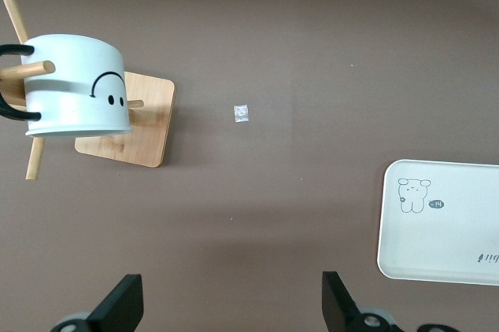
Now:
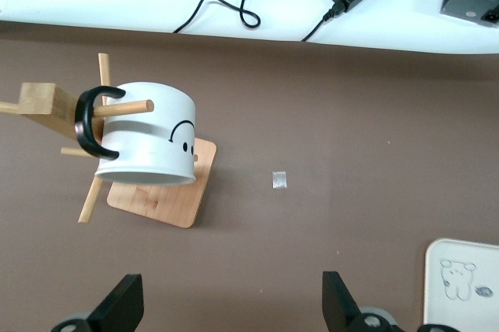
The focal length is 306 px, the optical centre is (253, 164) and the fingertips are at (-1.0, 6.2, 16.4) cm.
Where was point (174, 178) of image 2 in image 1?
[107, 131]
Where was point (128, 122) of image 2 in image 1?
[43, 81]
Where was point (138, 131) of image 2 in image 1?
[56, 90]
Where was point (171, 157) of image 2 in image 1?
[96, 113]
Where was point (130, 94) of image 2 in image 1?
[39, 50]
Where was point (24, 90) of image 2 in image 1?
out of view
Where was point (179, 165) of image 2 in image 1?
[107, 119]
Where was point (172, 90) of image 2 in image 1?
[88, 41]
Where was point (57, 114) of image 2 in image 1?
out of view
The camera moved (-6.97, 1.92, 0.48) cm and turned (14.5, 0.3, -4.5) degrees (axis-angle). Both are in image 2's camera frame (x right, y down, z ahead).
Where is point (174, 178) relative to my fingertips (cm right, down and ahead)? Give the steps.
Match in image 1: (107, 131)
Lens distortion: small
Without the rotation = (107, 131) rotated by (-14.5, -0.3, 4.5) degrees = (105, 197)
Shift in x = 105 − 174 = -69 px
Pixels from centre = 105 − 253 = -148 px
Depth = (focal length × move right − pixels from centre × move ahead) ÷ shift = (306 × (-6.97) − (-148) × 0.48) ÷ (-69) = (-2132.82 − (-71.04)) ÷ (-69) = -2061.78 ÷ (-69) = 29.9 cm
Right of the camera = (x − centre x) × depth ÷ focal length = (174 − 253) × 29.9 ÷ 306 = -7.7 cm
Down from the camera = (y − centre y) × depth ÷ focal length = (178 − 164) × 29.9 ÷ 306 = 1.4 cm
Offset = (right, down, depth) − fingertips = (-7.7, 1.4, 29.9) − (-1.0, 6.2, 16.4) = (-6.7, -4.8, 13.5) cm
Between the fingers? no
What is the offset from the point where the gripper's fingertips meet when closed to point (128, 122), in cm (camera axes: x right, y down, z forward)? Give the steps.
Match in image 1: (43, 81)
Lens distortion: small
Without the rotation = (43, 81) rotated by (-14.5, -0.3, 4.5) degrees = (53, 145)
Shift in x = 53 − 128 = -75 px
Pixels from centre = 53 − 253 = -200 px
Depth = (focal length × move right − pixels from centre × move ahead) ÷ shift = (306 × (-6.97) − (-200) × 0.48) ÷ (-75) = (-2132.82 − (-96)) ÷ (-75) = -2036.82 ÷ (-75) = 27.2 cm
Right of the camera = (x − centre x) × depth ÷ focal length = (128 − 253) × 27.2 ÷ 306 = -11.1 cm
Down from the camera = (y − centre y) × depth ÷ focal length = (122 − 164) × 27.2 ÷ 306 = -3.7 cm
Offset = (right, down, depth) − fingertips = (-11.1, -3.7, 27.2) − (-1.0, 6.2, 16.4) = (-10.1, -9.9, 10.8) cm
Between the fingers? no
